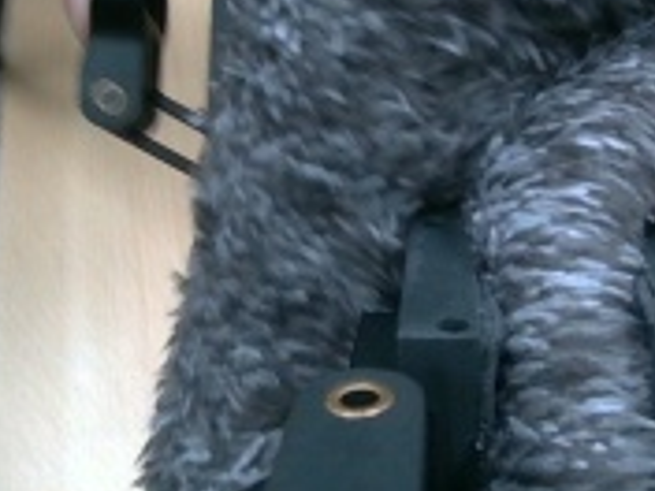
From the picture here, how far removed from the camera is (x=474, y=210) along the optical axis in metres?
0.090

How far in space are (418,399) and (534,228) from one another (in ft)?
0.083

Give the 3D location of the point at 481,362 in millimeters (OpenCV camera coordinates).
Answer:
(15, 11, 75)

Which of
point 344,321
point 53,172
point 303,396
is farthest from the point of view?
point 53,172

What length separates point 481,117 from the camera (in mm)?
90

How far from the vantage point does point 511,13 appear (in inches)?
3.34

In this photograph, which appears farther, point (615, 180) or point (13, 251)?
point (13, 251)

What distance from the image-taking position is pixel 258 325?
0.312 ft

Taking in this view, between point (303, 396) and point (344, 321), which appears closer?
point (303, 396)

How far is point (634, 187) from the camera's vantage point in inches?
3.29

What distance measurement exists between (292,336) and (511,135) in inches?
1.33

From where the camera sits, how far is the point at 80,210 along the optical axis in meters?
0.265

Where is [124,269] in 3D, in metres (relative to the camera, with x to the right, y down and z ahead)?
(-0.057, 0.007, 0.249)

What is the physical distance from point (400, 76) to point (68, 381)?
165 millimetres

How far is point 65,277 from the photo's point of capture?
24.8 cm

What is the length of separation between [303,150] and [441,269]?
0.82 inches

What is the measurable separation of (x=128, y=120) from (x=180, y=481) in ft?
0.219

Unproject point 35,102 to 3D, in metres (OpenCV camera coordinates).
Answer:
(-0.098, -0.050, 0.298)

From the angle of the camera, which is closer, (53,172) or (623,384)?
(623,384)

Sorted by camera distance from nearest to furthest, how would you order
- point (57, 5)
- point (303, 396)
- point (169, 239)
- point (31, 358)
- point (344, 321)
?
point (303, 396), point (344, 321), point (31, 358), point (169, 239), point (57, 5)

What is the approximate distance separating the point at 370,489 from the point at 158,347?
177 millimetres

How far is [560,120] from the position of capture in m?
0.087

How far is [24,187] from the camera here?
0.272 m
